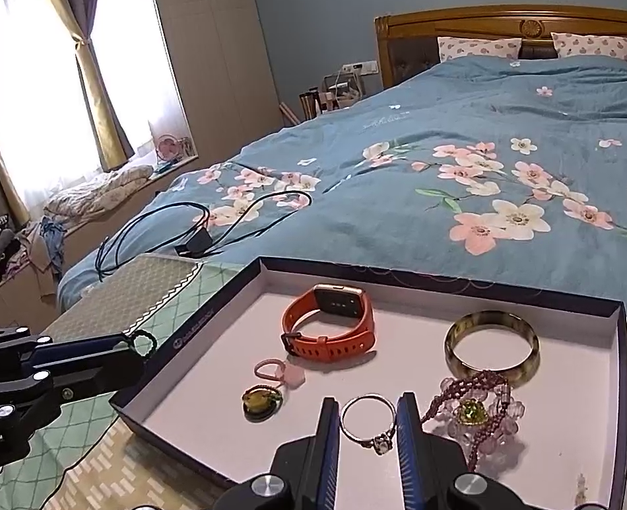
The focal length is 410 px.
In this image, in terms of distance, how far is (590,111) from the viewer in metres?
1.095

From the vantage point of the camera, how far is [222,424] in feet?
0.801

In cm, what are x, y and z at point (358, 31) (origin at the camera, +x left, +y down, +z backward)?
(-24.0, -143.5, -229.9)

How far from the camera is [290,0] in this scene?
2.442 metres

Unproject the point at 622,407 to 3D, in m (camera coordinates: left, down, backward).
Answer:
(-0.154, 0.073, -0.150)

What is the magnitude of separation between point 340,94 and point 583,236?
2.271 m

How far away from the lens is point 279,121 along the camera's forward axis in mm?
2985

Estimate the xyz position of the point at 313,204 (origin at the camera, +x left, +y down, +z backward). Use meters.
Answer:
(0.001, -0.083, -0.665)

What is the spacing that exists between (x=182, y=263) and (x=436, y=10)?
213.9 centimetres

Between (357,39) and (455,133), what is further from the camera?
(357,39)

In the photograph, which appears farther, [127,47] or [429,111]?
[127,47]

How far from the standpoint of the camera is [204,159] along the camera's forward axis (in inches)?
100.14

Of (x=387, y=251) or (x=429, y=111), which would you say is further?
(x=429, y=111)

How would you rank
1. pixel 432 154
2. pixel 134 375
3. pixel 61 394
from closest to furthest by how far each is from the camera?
pixel 61 394, pixel 134 375, pixel 432 154

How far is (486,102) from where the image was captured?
3.668ft

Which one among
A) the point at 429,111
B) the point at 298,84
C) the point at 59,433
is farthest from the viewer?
the point at 298,84

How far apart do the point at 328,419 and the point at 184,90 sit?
261.0 cm

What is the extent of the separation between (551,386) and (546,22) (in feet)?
6.896

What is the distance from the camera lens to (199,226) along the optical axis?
0.826 metres

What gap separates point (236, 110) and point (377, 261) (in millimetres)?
2468

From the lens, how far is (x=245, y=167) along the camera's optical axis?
1168 mm

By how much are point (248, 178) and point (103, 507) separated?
96.3cm

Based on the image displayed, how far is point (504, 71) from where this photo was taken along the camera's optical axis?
60.80 inches
